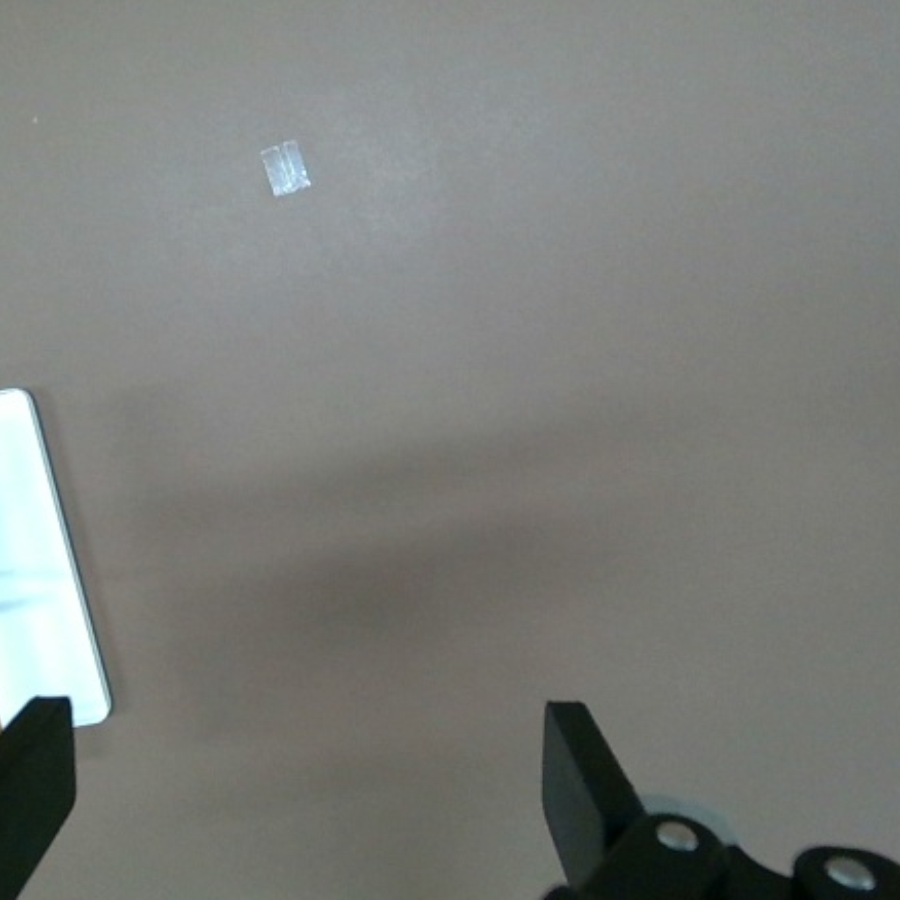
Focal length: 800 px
Is it a move to the right to line the TCP up with the small pale scrap at (284, 161)? Return a boolean.
False

Is the small pale scrap at (284, 161) higher or lower than the gripper's aim point in the wrist camera, and by what distance? In cm, please. A rough figure will do.
Up by 19 centimeters

how far ahead along the gripper direction is the small pale scrap at (284, 161)
In cm, please. A rough figure will do.
36 centimeters

